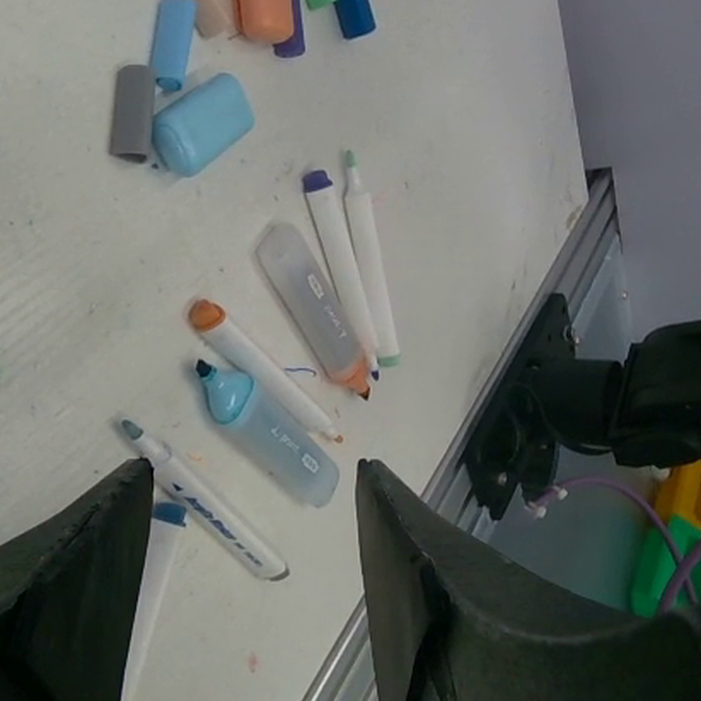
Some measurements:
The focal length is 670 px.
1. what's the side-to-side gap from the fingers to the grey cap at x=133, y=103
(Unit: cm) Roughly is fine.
Left: 4 centimeters.
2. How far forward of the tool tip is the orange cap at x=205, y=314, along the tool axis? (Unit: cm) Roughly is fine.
10 centimeters.
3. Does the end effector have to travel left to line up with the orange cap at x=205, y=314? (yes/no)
Yes.
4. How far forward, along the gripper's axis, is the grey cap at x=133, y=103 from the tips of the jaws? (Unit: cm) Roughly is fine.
13 centimeters.
